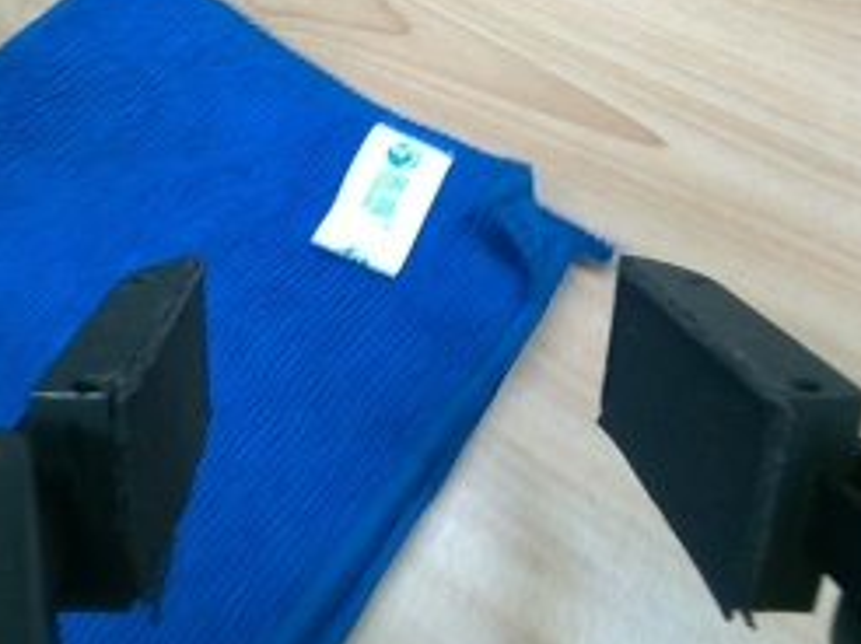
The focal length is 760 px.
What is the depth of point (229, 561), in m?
0.139
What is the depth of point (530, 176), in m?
0.170
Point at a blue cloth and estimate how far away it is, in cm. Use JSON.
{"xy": [141, 141], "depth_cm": 18.5}
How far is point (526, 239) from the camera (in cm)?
16.4
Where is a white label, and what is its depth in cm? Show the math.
Location: (400, 166)
Opposite edges: (344, 181), (422, 220)
Span in the image = sqrt((422 - 344)^2 + (220 - 181)^2) = 87 px
Real span: about 2.0 cm
Distance from the camera = focal length * real span / span in the image = 760 * 2.0 / 87 = 17.5 cm
